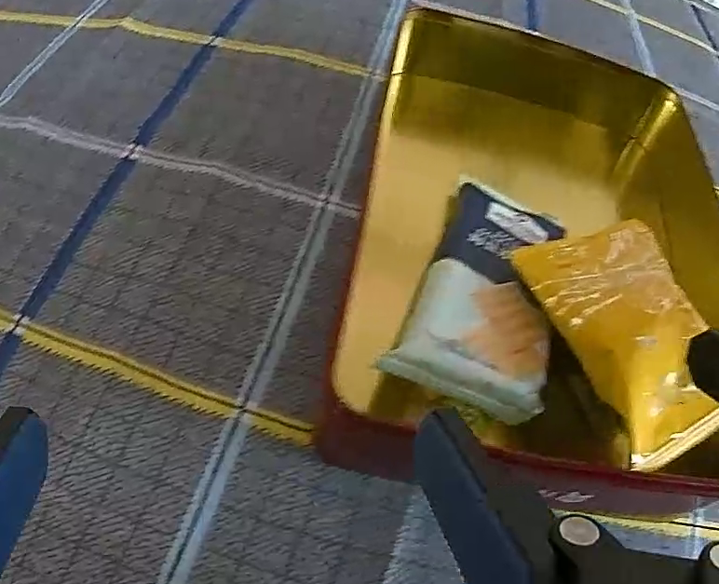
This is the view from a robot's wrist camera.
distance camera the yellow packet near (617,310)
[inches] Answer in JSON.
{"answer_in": 7.5}
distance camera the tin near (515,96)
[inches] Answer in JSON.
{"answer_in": 12.6}
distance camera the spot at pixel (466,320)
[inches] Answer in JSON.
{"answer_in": 7.7}
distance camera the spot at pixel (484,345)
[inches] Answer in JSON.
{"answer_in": 7.5}
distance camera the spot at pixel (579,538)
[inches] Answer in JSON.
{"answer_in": 2.9}
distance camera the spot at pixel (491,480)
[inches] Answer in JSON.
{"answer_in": 3.4}
